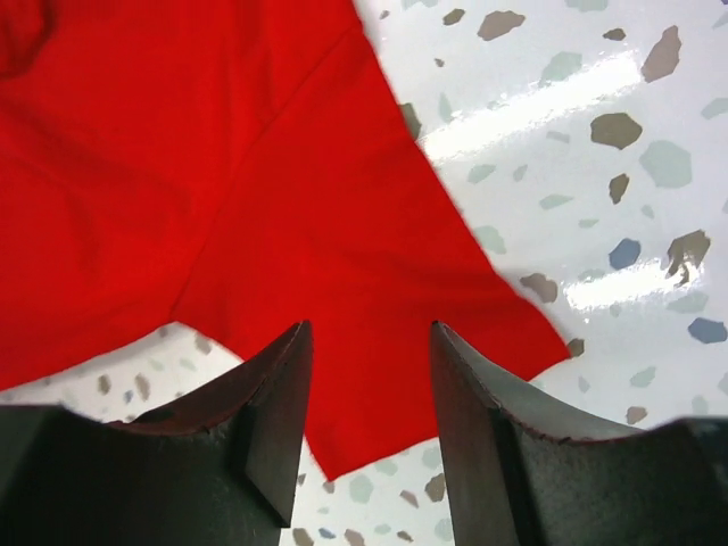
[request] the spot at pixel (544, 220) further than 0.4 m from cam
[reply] no
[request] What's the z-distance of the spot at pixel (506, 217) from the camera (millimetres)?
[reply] roughly 225 mm
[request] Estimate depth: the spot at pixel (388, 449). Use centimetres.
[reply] roughly 27.3 cm
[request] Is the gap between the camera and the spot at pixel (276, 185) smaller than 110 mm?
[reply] no
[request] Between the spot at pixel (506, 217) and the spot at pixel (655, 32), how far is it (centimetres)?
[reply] roughly 9.9 cm
